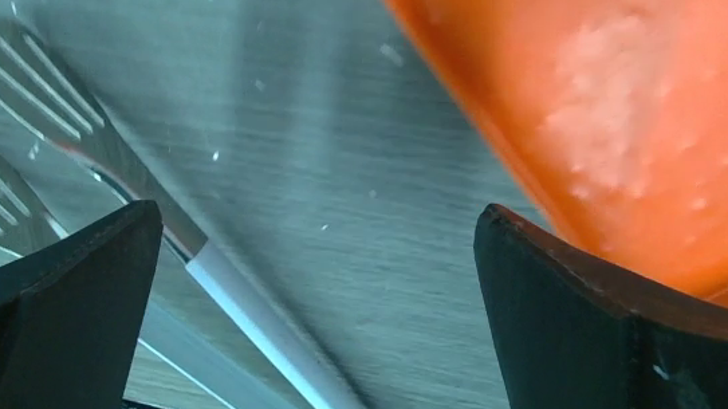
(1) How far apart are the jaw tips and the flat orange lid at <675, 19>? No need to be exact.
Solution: about 13 cm
